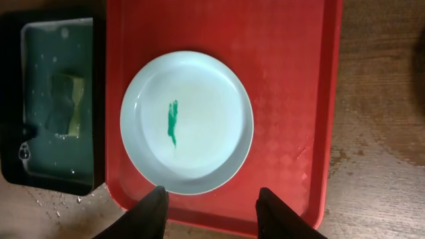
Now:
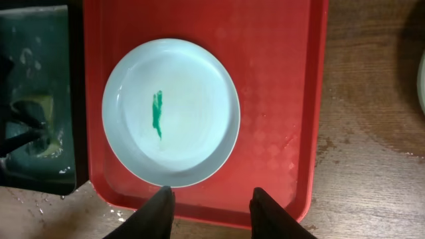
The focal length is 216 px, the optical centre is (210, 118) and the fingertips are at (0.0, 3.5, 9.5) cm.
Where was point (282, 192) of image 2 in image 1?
[295, 202]
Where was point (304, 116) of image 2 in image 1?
[317, 127]
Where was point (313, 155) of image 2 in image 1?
[326, 167]
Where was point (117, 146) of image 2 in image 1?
[133, 152]
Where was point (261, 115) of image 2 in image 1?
[274, 126]
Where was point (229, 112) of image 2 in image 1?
[242, 121]
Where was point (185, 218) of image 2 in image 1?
[196, 225]
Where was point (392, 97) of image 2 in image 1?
[407, 110]
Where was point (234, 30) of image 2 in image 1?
[249, 43]
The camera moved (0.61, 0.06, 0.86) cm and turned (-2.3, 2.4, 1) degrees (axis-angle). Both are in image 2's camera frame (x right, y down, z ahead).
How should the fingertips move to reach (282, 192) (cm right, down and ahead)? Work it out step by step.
Match in image 1: (295, 202)
Lens distortion: small
Corrected for the turn = (295, 202) rotated by (2.3, -2.4, -1) degrees = (285, 190)
Parallax in x = 285 - 282 = 3 px, too small to triangulate
Depth: about 27.0 cm
Right of the camera = (x - centre x) * depth / focal length = (282 - 210) * 27.0 / 216 = 9.0 cm
Down from the camera = (y - centre y) * depth / focal length = (192 - 118) * 27.0 / 216 = 9.2 cm
From the fingertips = (right, down, depth) - fingertips = (9.0, 9.2, 27.0) - (0.0, 3.5, 9.5) = (9.0, 5.7, 17.5) cm
Between the fingers? no
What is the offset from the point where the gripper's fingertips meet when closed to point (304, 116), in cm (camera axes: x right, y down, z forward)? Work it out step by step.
Match in image 1: (317, 127)
Lens distortion: small
Corrected for the turn = (317, 127) rotated by (2.3, -2.4, -1) degrees = (306, 116)
Parallax in x = 306 - 304 = 2 px, too small to triangulate
Depth: about 25.4 cm
Right of the camera = (x - centre x) * depth / focal length = (304 - 210) * 25.4 / 216 = 11.1 cm
Down from the camera = (y - centre y) * depth / focal length = (116 - 118) * 25.4 / 216 = -0.2 cm
From the fingertips = (right, down, depth) - fingertips = (11.1, -0.2, 25.4) - (0.0, 3.5, 9.5) = (11.1, -3.7, 15.9) cm
Between the fingers? no
